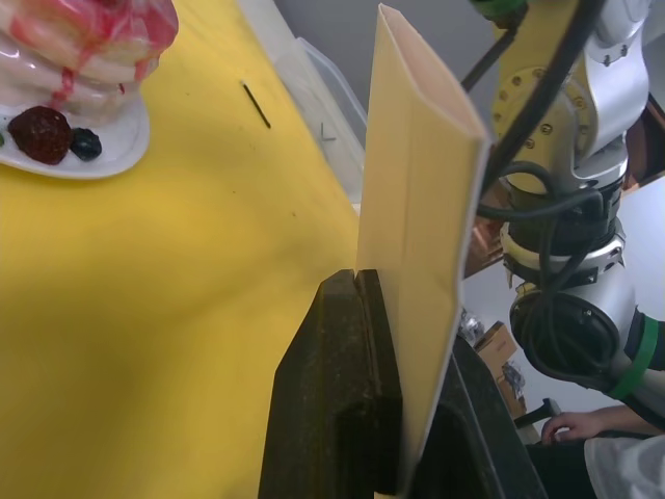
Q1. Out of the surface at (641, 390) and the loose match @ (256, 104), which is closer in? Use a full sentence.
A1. In the comparison between the surface at (641, 390) and the loose match @ (256, 104), the closer to the camera is the surface at (641, 390).

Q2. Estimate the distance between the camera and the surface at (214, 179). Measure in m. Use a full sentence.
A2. From the viewpoint of this photo, the surface at (214, 179) is 0.262 meters away.

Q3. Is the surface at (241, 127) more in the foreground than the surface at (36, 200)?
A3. No.

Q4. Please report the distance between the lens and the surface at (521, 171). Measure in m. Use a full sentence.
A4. The surface at (521, 171) lies at roughly 0.235 meters from the camera.

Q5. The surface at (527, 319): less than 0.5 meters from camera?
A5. Yes.

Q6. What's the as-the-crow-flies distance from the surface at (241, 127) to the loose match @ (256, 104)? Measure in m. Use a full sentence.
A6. distance from the surface at (241, 127) to the loose match @ (256, 104) is roughly 0.058 meters

